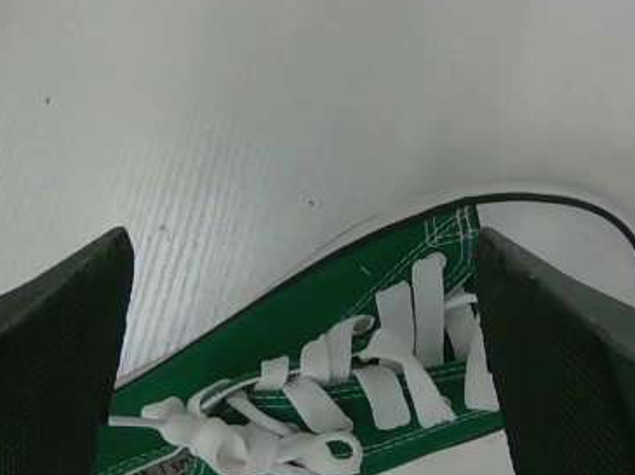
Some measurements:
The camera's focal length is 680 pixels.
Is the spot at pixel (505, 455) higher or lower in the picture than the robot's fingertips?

lower

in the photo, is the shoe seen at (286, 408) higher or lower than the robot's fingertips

lower

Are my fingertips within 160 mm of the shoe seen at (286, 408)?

yes

